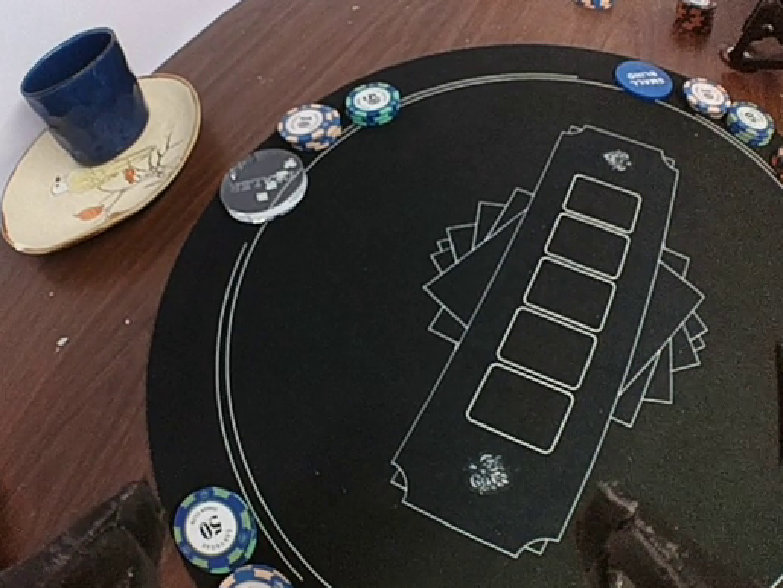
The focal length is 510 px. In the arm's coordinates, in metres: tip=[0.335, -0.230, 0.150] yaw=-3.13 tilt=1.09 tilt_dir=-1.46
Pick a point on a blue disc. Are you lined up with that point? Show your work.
Blue disc: pixel (645, 79)
Spot straight below the gripper: (424, 559)
Offset right in the picture ~ 0.198 m
Offset up in the picture ~ 0.310 m
Picture right, in the arm's axes = (cos(yaw), sin(yaw)) = (cos(-3.13), sin(-3.13)) = (-1.000, -0.012)
Picture up, in the arm's axes = (-sin(yaw), cos(yaw)) = (0.012, -1.000)
Move = offset right * picture right + offset up * picture up = 0.198 * (-1.000, -0.012) + 0.310 * (0.012, -1.000) = (-0.194, -0.312) m
Target = tip + move = (0.335, -0.230) + (-0.194, -0.312) = (0.141, -0.542) m
Length of the move = sqrt((-0.194)**2 + (-0.312)**2) = 0.367 m
Lined up (within 0.02 m)? 0.367 >= 0.02, so no
